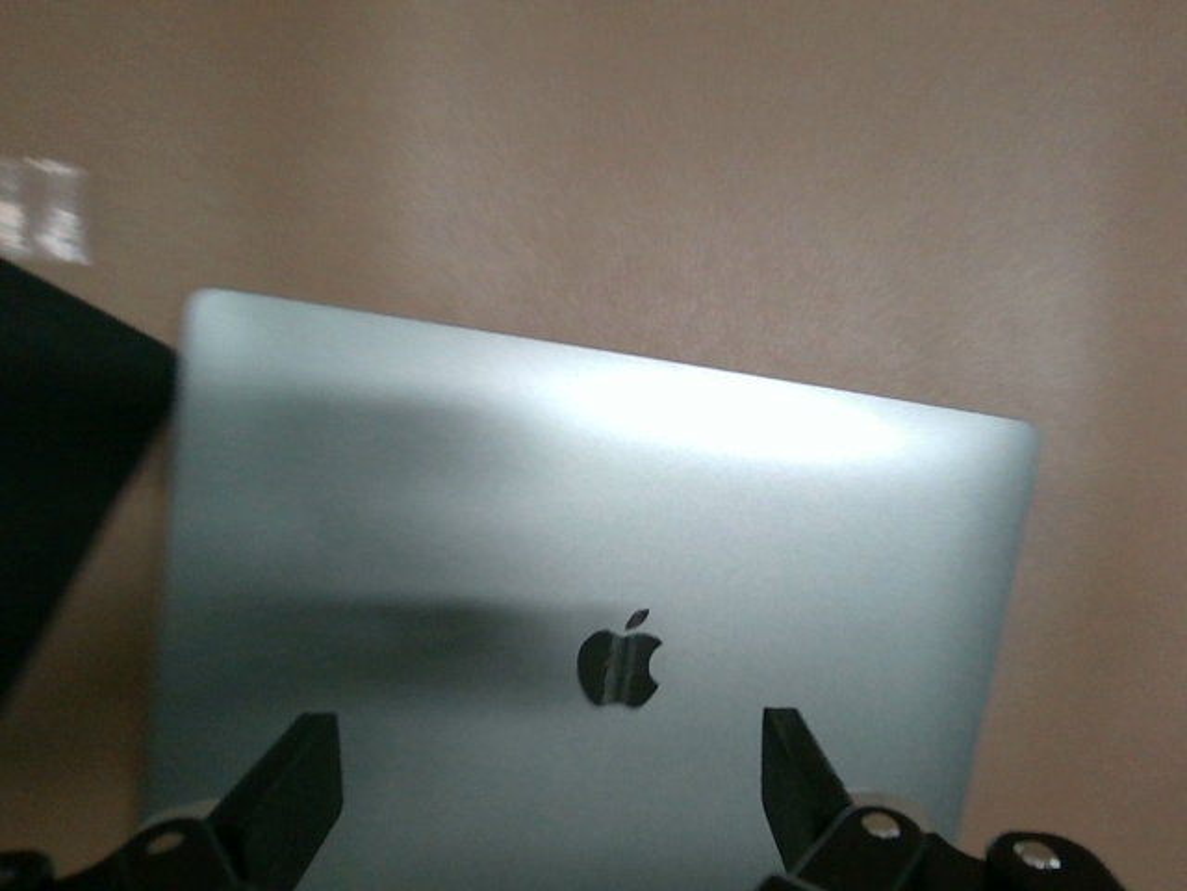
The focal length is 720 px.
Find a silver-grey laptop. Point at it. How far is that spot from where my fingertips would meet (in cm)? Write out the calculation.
Where the fingertips would meet: at (554, 725), depth ≈ 16.4 cm
Silver-grey laptop: at (447, 533), depth ≈ 24.4 cm
Ahead = object depth − fingertip depth = 24.4 − 16.4 = 8.0 cm
Right of the fingertips ≈ -4.1 cm
Down from the fingertips ≈ -3.5 cm
Distance = √(ahead² + right² + down²) = √(8.0² + (-4.1)² + (-3.5)²) = 9.6 cm
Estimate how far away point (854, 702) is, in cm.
27.7
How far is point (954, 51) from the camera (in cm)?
26.1
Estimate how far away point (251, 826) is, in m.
0.114
